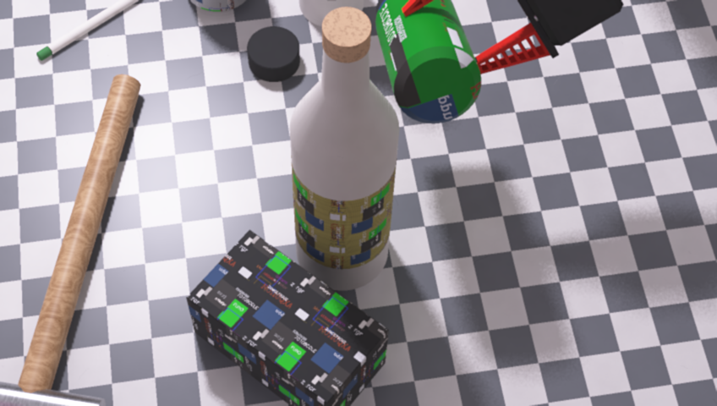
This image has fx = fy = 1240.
<question>How far off is the box seen at (287, 326) from whoever took this picture?
[A] 35.8 in
[B] 22.1 in
[C] 13.6 in
[D] 8.4 in</question>
<answer>[A]</answer>
<question>Depth estimate for the bottle seen at (343, 161), please.
[A] 7.5 in
[B] 15.7 in
[C] 32.6 in</question>
<answer>[C]</answer>
<question>Quick one: depth of the jar seen at (428, 60)?
[A] 33.8 in
[B] 60.8 in
[C] 18.8 in
[D] 10.5 in</question>
<answer>[A]</answer>
<question>From this vantage point, how far off is the cylinder seen at (273, 54)?
[A] 72.3 in
[B] 42.7 in
[C] 122.7 in</question>
<answer>[B]</answer>
<question>Can you tell how far pixel (431, 403) is from the camera?
[A] 37.6 in
[B] 18.6 in</question>
<answer>[A]</answer>
